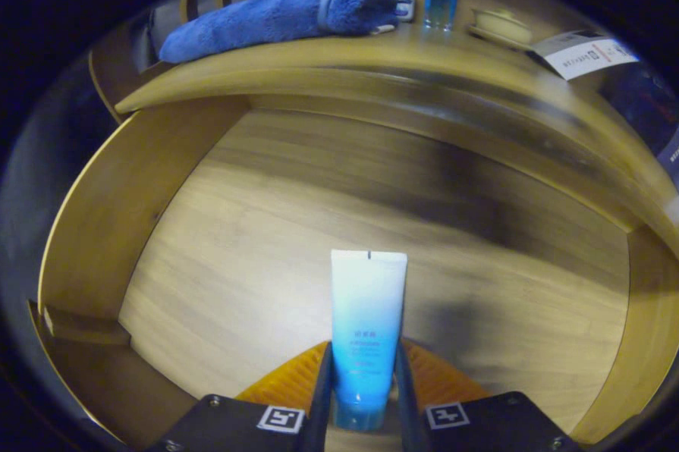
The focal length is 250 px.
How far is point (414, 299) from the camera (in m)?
0.157
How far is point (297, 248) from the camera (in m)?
0.166
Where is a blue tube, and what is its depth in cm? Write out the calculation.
Pixel: (367, 325)
Endpoints: (331, 340), (400, 340)
Apparent span = 400 − 331 = 69 px
True span ≈ 3.6 cm
Distance from the camera = focal length × true span / apparent span = 250 × 3.6 / 69 = 13.0 cm
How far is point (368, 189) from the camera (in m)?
0.179
